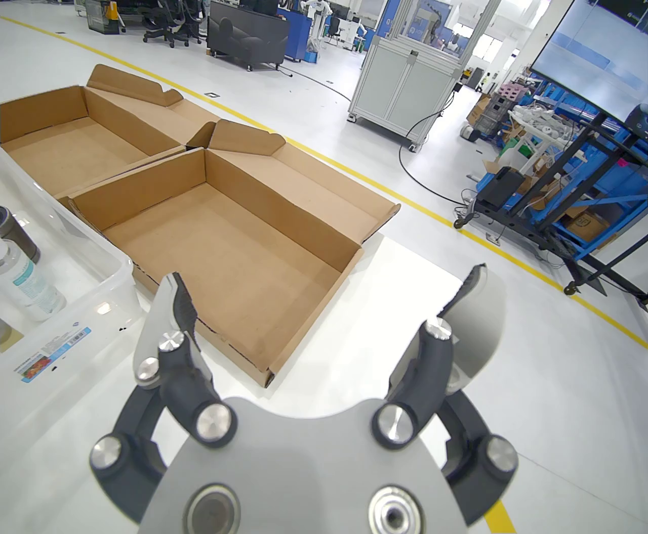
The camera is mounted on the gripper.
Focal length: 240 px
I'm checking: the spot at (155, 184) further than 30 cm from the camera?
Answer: Yes.
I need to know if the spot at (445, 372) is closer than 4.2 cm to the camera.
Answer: No.
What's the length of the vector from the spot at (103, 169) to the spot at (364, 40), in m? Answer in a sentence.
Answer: The segment joining the spot at (103, 169) and the spot at (364, 40) has a length of 7.873 m.
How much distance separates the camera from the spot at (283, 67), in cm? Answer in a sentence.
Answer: In camera coordinates, the spot at (283, 67) has a depth of 378.2 cm.
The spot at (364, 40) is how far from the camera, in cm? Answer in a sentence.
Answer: The spot at (364, 40) is at a depth of 588.2 cm.
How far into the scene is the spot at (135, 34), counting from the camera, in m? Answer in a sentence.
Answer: Looking through the camera, the spot at (135, 34) is about 3.066 m away.
